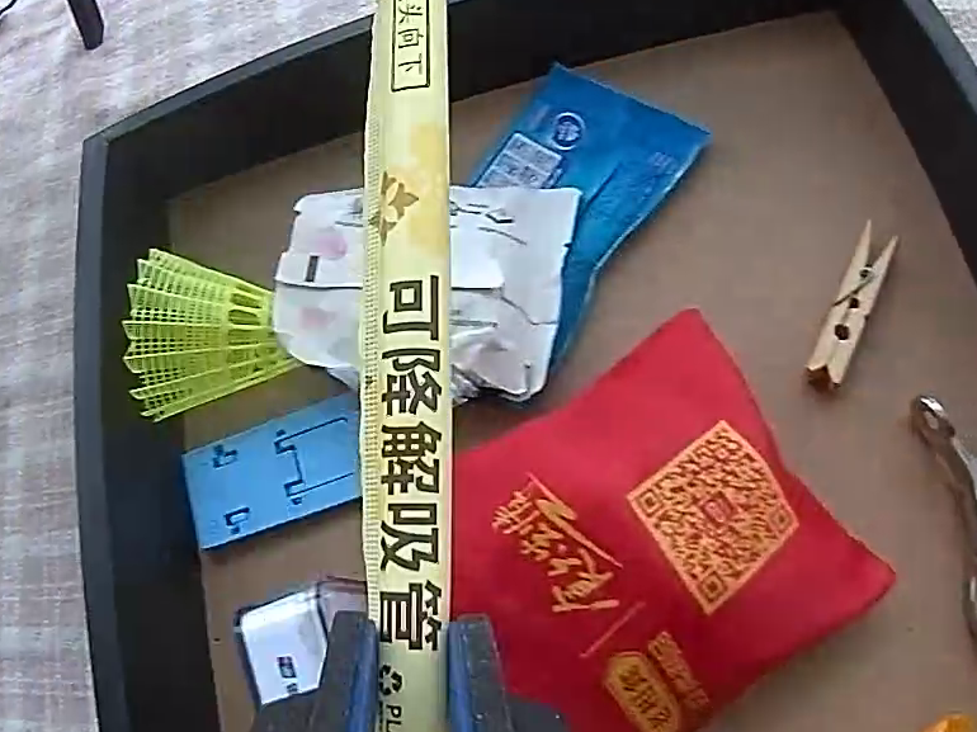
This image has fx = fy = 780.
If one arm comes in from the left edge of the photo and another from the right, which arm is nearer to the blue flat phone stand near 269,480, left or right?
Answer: Left.
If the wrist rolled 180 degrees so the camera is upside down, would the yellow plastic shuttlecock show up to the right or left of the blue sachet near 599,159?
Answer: Right.
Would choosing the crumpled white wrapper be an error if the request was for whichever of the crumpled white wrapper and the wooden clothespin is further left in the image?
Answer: No.
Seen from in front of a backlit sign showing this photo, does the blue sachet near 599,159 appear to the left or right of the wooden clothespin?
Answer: Left.
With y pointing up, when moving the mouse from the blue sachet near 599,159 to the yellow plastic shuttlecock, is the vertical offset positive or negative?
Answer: Negative.
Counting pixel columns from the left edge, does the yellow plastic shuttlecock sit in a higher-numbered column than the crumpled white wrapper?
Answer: No.
